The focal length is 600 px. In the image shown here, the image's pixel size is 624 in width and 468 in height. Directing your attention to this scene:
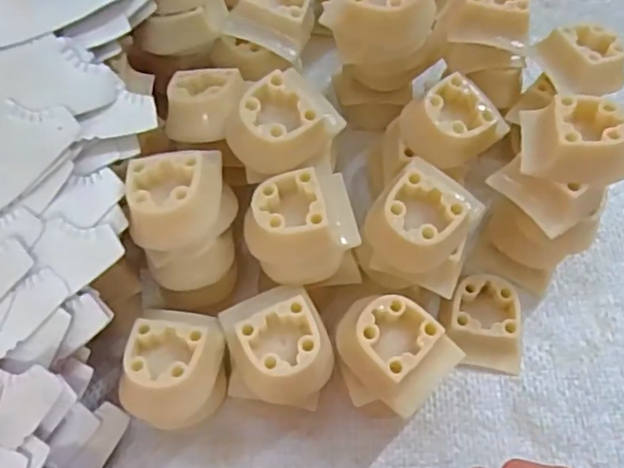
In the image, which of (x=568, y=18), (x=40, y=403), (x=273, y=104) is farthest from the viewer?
(x=568, y=18)

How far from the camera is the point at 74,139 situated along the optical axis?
23.4 centimetres

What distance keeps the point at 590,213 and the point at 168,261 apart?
7.09 inches

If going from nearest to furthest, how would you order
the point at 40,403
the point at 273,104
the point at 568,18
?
the point at 40,403 → the point at 273,104 → the point at 568,18

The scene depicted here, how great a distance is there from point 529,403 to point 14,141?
0.242 m

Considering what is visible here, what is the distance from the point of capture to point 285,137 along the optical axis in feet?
0.800

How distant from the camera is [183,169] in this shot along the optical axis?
24.2 cm

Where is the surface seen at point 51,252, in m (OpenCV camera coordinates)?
(-0.101, 0.007, 0.231)

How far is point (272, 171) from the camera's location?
9.82 inches

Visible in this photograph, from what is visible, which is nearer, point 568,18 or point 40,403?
point 40,403

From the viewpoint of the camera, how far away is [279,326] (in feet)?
0.800

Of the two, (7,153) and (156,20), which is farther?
(156,20)

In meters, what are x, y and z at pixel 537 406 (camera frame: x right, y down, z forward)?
(0.100, 0.077, 0.265)

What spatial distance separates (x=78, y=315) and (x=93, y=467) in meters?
0.066

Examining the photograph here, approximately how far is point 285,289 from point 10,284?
109mm

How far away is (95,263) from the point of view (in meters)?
0.233

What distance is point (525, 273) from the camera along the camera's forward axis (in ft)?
0.949

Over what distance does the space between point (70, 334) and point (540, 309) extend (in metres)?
0.212

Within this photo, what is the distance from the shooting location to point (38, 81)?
0.233 metres

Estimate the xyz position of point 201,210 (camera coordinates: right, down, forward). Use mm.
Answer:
(-44, -9, 237)

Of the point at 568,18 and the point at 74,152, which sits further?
the point at 568,18

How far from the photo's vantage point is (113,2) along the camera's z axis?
0.254 meters

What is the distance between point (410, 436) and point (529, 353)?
6.9cm
